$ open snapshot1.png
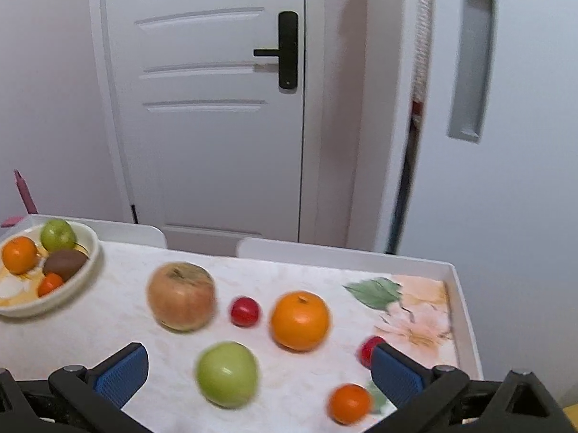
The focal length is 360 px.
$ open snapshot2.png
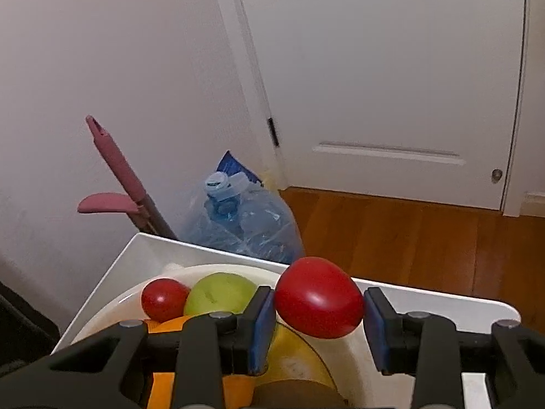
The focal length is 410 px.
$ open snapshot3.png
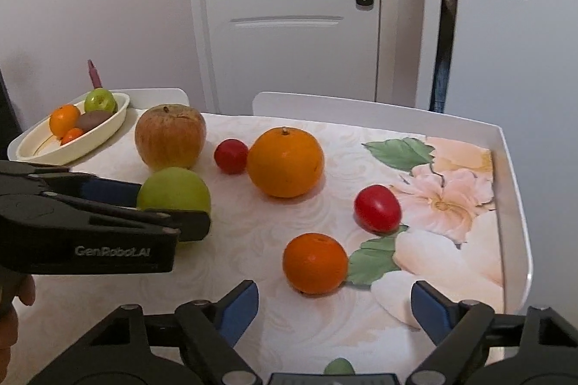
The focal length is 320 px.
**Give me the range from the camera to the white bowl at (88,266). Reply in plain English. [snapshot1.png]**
Roughly 40.8 centimeters.

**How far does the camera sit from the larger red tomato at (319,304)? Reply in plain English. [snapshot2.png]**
The depth is 12.8 centimeters.

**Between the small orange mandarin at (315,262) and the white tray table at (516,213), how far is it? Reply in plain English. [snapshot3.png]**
Estimated: 13.3 centimeters.

